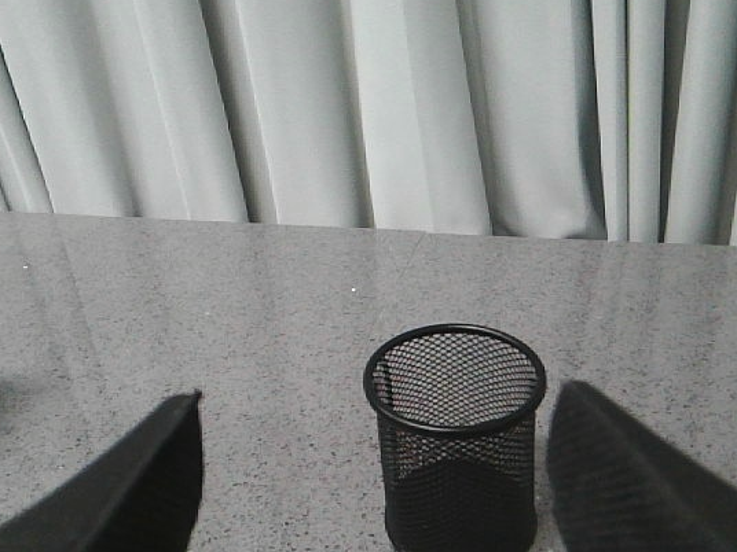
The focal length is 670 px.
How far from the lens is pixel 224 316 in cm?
59.6

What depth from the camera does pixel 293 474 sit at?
417mm

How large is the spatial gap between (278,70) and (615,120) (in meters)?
0.334

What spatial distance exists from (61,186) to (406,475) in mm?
686

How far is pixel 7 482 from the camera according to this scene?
0.432 m

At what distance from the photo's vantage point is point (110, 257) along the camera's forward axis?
735 millimetres

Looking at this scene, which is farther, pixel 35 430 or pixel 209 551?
pixel 35 430

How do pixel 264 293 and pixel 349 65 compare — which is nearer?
pixel 264 293

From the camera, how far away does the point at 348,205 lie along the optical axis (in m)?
0.748

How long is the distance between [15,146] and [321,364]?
1.829 feet

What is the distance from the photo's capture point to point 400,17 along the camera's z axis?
61.7 cm

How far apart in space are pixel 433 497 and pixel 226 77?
0.550m

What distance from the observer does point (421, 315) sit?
0.570m

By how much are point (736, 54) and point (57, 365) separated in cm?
64.3

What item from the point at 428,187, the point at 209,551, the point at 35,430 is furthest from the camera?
the point at 428,187

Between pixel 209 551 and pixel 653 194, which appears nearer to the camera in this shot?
pixel 209 551

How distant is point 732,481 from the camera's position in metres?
0.382

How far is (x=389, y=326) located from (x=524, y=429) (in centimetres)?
24.9

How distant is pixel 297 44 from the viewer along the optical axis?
0.669 m

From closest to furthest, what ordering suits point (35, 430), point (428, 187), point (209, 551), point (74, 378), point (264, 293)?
point (209, 551) → point (35, 430) → point (74, 378) → point (264, 293) → point (428, 187)

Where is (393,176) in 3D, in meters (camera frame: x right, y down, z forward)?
(0.027, -0.105, 0.704)

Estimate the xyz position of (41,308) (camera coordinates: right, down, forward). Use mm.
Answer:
(-306, 30, 643)

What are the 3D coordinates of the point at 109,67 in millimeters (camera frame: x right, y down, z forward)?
(-296, -238, 773)
